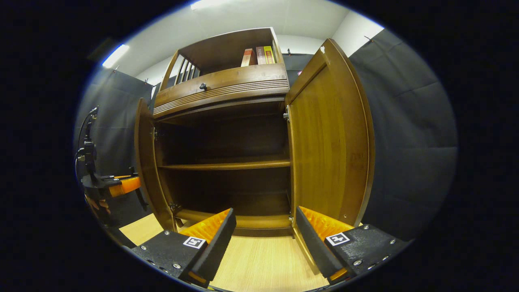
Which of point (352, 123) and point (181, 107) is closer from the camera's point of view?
point (352, 123)

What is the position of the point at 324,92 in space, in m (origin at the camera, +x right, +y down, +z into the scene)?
(0.088, -0.087, 0.147)

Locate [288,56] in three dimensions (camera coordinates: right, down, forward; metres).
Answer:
(0.249, -0.937, 0.842)

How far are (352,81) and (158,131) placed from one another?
0.674m

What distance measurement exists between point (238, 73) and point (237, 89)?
7.9 centimetres

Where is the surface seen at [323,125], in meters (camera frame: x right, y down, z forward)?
(0.092, -0.039, 0.170)

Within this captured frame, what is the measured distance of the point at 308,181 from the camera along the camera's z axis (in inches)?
10.07

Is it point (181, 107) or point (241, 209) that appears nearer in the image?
point (181, 107)

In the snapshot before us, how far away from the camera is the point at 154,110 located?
0.420 m

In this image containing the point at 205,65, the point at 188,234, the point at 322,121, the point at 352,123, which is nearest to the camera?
the point at 188,234

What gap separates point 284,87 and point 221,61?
2.268 ft

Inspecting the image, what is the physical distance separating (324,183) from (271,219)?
41.1cm

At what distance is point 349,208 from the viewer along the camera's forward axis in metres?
0.106

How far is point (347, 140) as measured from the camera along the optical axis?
0.118 meters

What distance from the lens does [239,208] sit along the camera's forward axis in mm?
595

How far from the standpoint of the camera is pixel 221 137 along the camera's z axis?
2.551 feet

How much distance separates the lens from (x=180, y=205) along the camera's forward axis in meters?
0.534

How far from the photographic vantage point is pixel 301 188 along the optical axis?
30.4cm

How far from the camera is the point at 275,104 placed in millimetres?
438

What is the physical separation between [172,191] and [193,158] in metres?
0.307

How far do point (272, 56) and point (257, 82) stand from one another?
0.333 metres

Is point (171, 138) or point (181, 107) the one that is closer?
point (181, 107)

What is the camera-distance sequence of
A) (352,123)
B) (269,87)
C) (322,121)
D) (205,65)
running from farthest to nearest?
(205,65) > (269,87) > (322,121) > (352,123)
